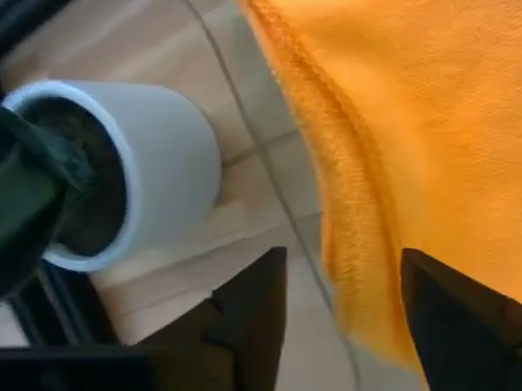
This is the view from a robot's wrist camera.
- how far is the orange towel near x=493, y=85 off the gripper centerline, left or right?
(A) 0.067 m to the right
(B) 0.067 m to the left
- (A)
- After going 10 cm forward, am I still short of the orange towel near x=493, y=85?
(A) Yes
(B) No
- (B)
